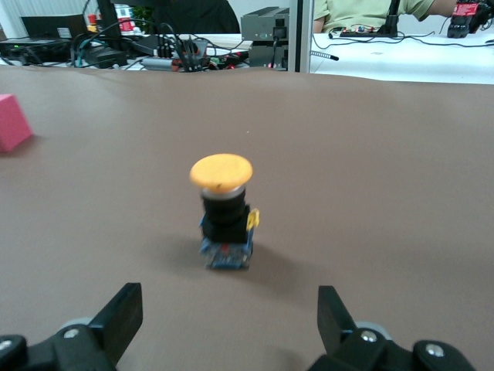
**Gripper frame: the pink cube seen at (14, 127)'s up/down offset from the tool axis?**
up: 12.4 cm

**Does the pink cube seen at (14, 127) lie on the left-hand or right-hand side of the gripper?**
left

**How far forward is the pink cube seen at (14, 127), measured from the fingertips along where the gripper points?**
24.9 cm

